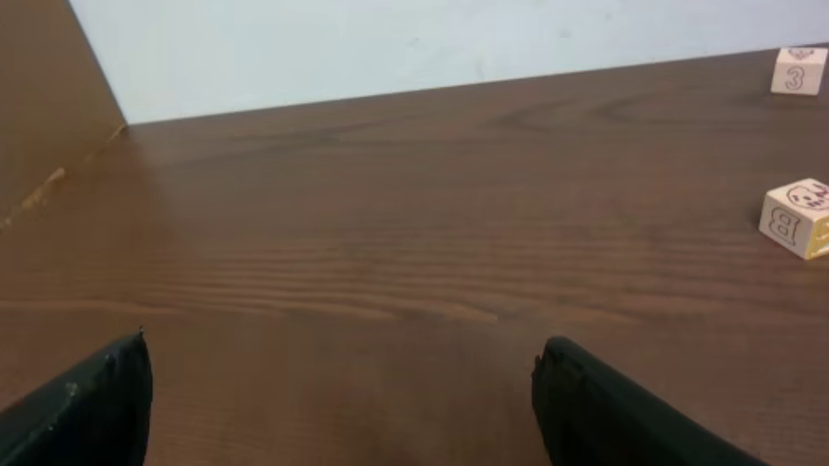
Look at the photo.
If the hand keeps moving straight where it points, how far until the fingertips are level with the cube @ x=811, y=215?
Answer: About 17.2 centimeters, forward only.
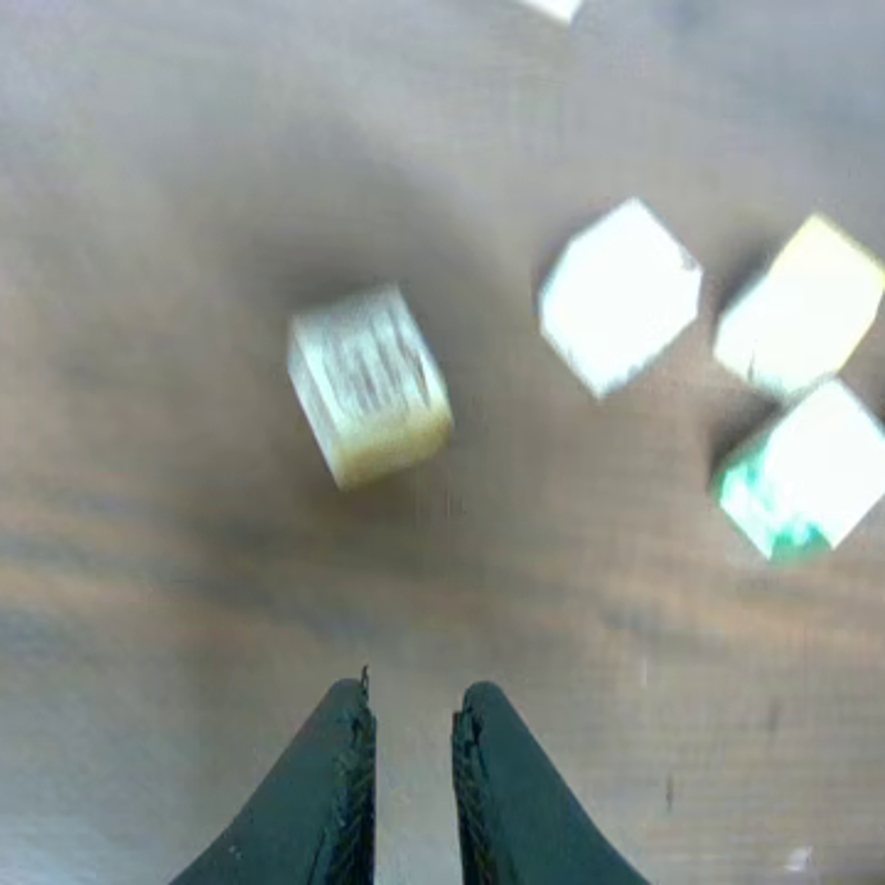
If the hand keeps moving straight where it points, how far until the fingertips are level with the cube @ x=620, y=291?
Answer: About 14.9 centimeters, forward only.
